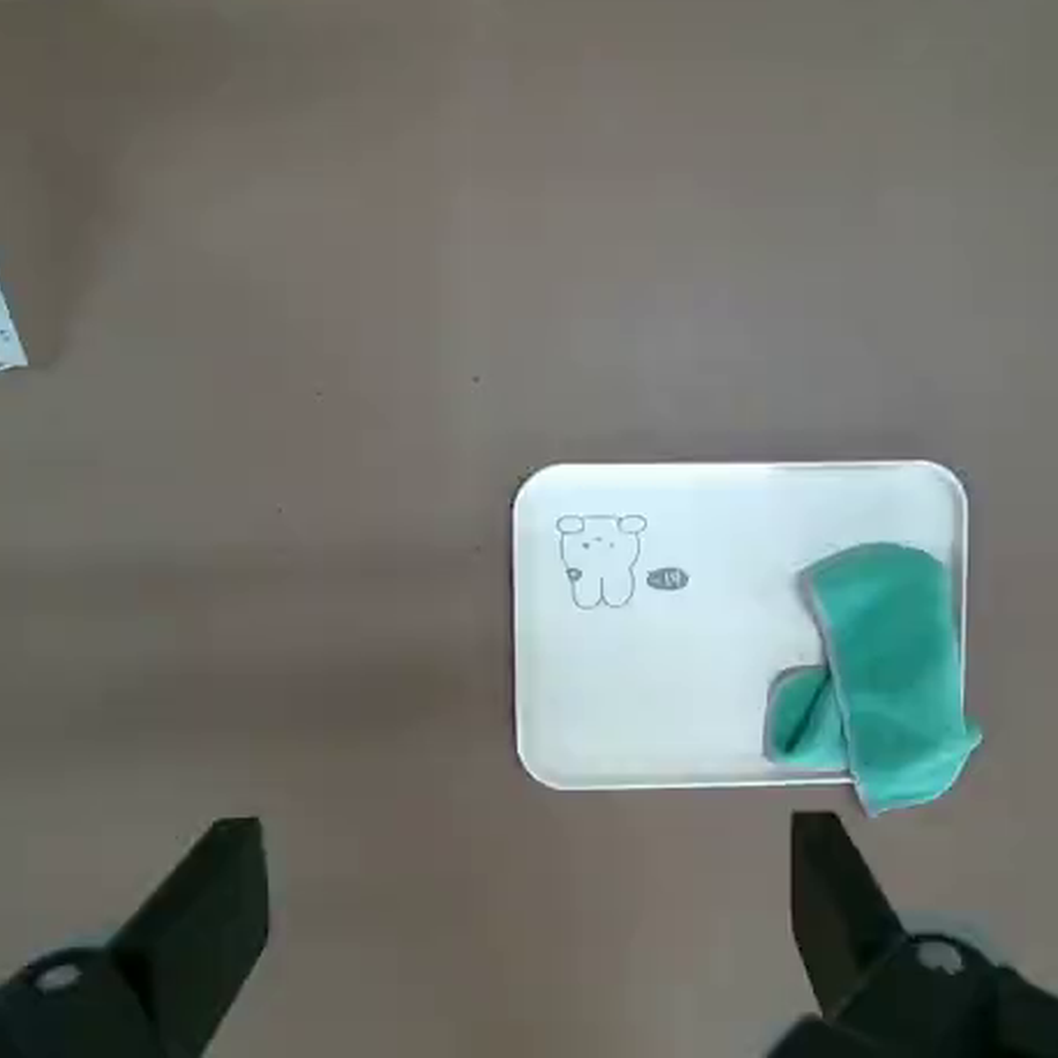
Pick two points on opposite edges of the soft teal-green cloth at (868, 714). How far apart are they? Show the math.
True span ≈ 17.4 cm
Edges: (837, 554), (887, 808)
Apparent span = √((887 − 837)² + (808 − 554)²) = 259 px
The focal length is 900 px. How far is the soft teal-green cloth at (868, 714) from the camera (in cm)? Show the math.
Depth = focal length × true span ÷ apparent span = 900 × 17.4 ÷ 259 = 60.5 cm
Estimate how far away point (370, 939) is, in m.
0.613
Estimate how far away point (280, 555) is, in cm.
59.5
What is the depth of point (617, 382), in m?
0.598
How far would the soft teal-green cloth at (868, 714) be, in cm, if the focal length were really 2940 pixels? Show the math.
Depth = focal length × true span ÷ apparent span = 2940 × 17.4 ÷ 259 = 197.5 cm
